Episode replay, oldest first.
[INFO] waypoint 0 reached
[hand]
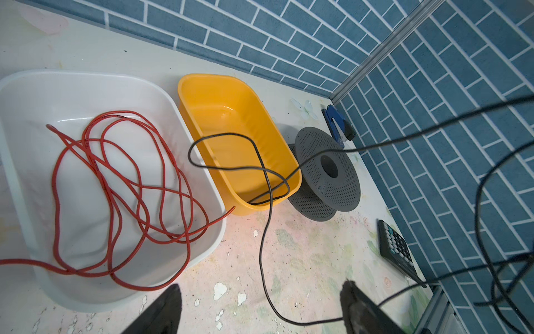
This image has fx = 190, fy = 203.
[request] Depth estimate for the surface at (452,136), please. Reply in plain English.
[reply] Roughly 55.0 centimeters from the viewpoint.
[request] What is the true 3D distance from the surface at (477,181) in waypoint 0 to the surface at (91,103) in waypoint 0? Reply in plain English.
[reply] That's roughly 87.7 centimeters.
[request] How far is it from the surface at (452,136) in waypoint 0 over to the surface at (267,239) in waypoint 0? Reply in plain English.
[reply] 63.2 centimeters
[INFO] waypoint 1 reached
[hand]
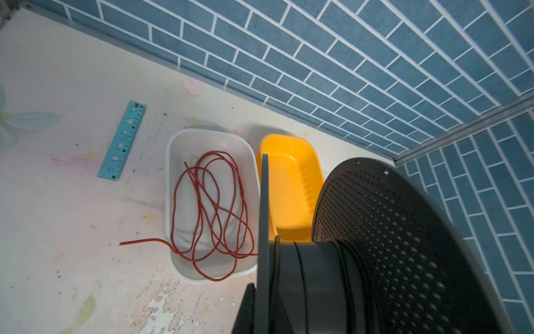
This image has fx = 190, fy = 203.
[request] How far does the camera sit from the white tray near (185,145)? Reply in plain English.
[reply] That's 36.6 centimeters.
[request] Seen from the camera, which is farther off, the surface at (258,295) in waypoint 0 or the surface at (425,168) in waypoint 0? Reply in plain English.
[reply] That would be the surface at (425,168) in waypoint 0.
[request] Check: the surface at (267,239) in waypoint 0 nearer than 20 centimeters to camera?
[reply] Nope
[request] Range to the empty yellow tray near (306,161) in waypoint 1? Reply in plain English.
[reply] The camera is 49.3 centimeters from the empty yellow tray near (306,161) in waypoint 1.
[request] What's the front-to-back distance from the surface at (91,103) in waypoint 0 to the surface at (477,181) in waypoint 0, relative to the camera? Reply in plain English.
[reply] Roughly 26.4 centimeters.
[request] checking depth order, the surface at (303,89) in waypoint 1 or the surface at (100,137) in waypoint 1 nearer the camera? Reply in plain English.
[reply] The closer one is the surface at (100,137) in waypoint 1.
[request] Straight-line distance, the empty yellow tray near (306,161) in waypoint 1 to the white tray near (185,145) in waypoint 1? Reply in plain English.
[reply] About 29.8 centimeters, straight-line.
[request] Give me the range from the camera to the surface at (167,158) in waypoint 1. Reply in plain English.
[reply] 30.6 centimeters or so.
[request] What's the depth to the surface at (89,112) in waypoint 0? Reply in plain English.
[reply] 25.9 centimeters or so.
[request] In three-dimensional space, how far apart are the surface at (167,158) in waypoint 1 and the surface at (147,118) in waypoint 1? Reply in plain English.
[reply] It's about 13.8 centimeters.
